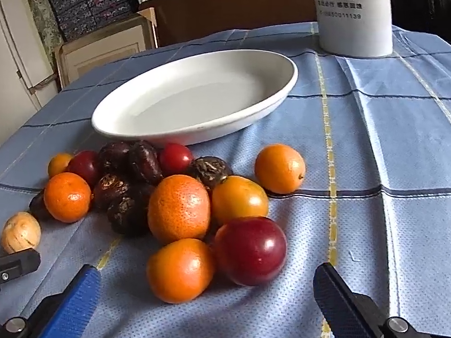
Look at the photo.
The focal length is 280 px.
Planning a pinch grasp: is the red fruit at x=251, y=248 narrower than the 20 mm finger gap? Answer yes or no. no
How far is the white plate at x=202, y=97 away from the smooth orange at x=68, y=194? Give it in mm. roughly 218 mm
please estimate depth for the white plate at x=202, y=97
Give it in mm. roughly 360 mm
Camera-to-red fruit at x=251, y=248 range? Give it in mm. roughly 141 mm
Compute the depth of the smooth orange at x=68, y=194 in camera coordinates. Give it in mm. roughly 223 mm
